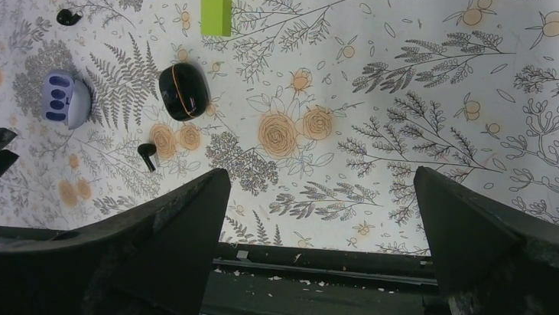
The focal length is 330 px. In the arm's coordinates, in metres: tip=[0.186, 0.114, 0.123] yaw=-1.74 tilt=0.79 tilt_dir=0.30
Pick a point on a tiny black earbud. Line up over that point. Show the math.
Tiny black earbud: pixel (66, 19)
Where the gripper would land: (387, 131)
Gap right in the image ≈ -0.367 m
Gap up in the image ≈ 0.106 m
Image right, in the arm's axes = (cos(yaw), sin(yaw)) = (cos(-1.74), sin(-1.74)) = (-0.168, -0.986)
Image up, in the arm's axes = (-sin(yaw), cos(yaw)) = (0.986, -0.168)
Move = gap right × image right + gap up × image up = -0.367 × (-0.168, -0.986) + 0.106 × (0.986, -0.168) = (0.166, 0.344) m
Target = tip + move = (0.186, 0.114) + (0.166, 0.344) = (0.352, 0.458) m
Distance to move = √(0.166² + 0.344²) = 0.382 m
Lined up already (within 0.02 m)? 0.382 ≥ 0.02, so no
